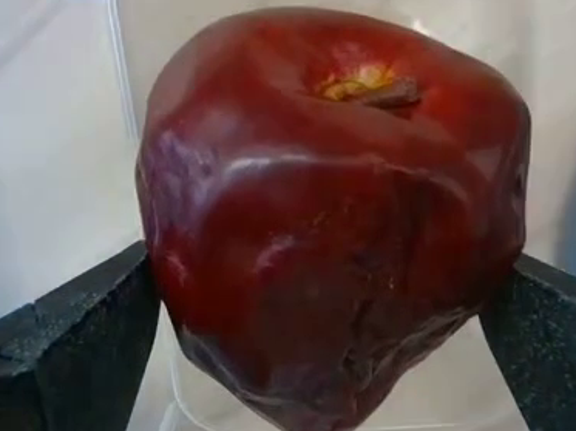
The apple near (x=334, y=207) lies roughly 4 cm from the fingertips.
